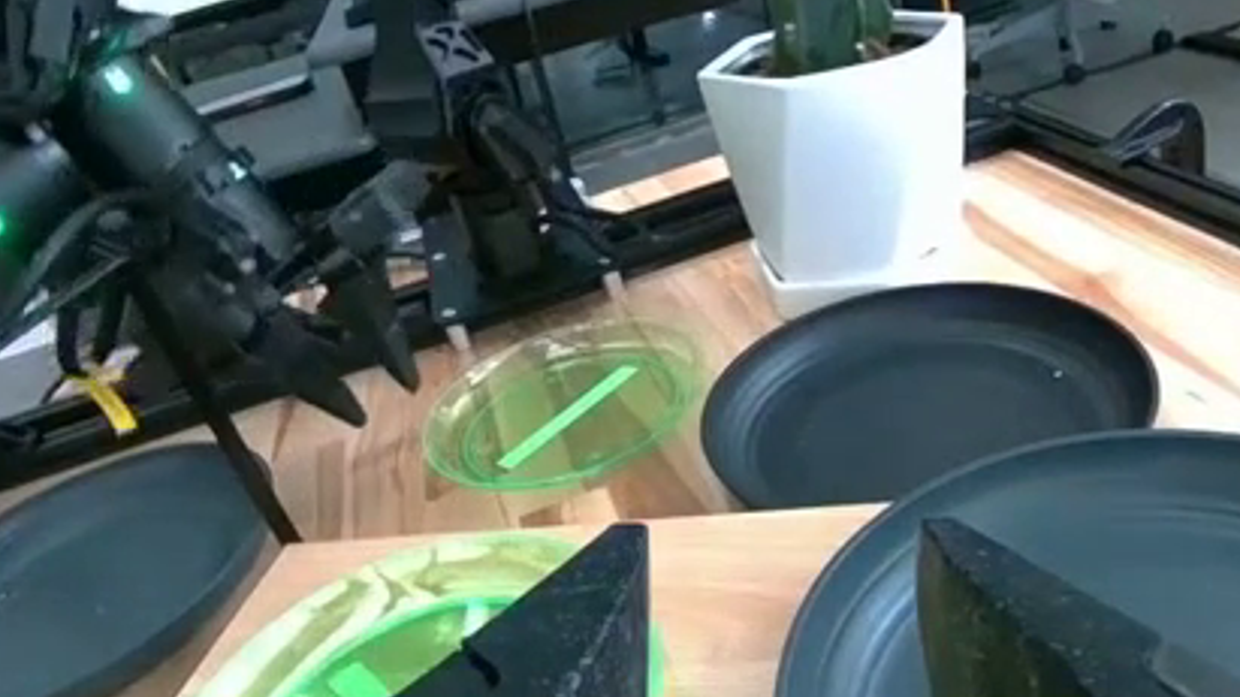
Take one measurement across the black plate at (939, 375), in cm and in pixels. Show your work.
Physical size ≈ 20.0 cm
Edge pixels: (704, 448), (1121, 326)
Apparent size = √((1121 - 704)² + (448 - 326)²) = 434 px
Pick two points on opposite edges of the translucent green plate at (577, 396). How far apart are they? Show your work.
Physical size ≈ 15.8 cm
Edge pixels: (423, 443), (698, 374)
Apparent size = √((698 - 423)² + (443 - 374)²) = 284 px
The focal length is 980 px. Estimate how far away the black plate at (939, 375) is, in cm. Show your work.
Depth = focal length × physical size / apparent size = 980 × 20.0 / 434 = 45.2 cm
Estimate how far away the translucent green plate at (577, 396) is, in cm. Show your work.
Depth = focal length × physical size / apparent size = 980 × 15.8 / 284 = 54.5 cm
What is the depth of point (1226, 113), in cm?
275.9
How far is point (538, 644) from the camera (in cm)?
7.4
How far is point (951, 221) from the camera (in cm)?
55.6
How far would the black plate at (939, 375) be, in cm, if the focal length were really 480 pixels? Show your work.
Depth = focal length × physical size / apparent size = 480 × 20.0 / 434 = 22.1 cm
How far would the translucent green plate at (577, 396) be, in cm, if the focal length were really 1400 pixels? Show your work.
Depth = focal length × physical size / apparent size = 1400 × 15.8 / 284 = 77.9 cm
